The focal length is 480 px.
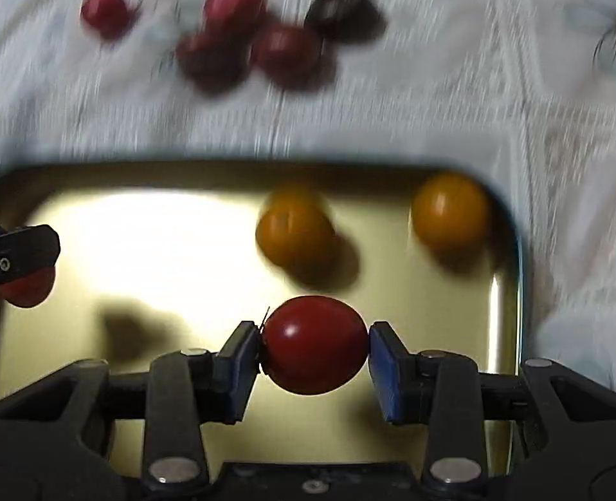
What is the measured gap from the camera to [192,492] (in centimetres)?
5.5

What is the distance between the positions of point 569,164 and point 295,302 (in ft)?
0.531

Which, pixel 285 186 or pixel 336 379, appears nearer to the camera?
pixel 336 379

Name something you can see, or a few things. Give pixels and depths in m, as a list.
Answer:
- tray (152,231): 0.256 m

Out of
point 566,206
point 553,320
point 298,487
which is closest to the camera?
point 298,487

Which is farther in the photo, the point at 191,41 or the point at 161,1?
the point at 161,1

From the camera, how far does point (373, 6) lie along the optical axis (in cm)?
24.9

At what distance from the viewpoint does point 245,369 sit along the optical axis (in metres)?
0.111

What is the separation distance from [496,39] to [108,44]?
25.4cm

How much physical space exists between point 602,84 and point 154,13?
0.286 meters

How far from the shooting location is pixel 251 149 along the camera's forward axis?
254mm

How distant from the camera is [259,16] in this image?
0.264 m

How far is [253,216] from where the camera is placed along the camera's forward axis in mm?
245

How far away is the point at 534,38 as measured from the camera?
0.735 feet

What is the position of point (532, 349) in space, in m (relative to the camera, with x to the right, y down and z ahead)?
(0.096, 0.044, 0.188)

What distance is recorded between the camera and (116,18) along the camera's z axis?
284 millimetres

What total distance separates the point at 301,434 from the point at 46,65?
30.9cm

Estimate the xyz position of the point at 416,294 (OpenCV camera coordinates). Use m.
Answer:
(0.051, 0.021, 0.220)
